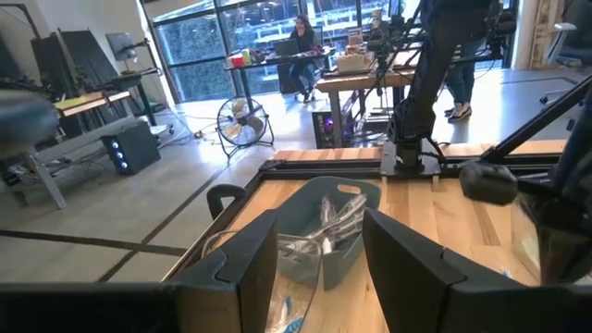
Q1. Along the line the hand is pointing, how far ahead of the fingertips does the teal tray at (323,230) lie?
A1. 34.3 centimeters.

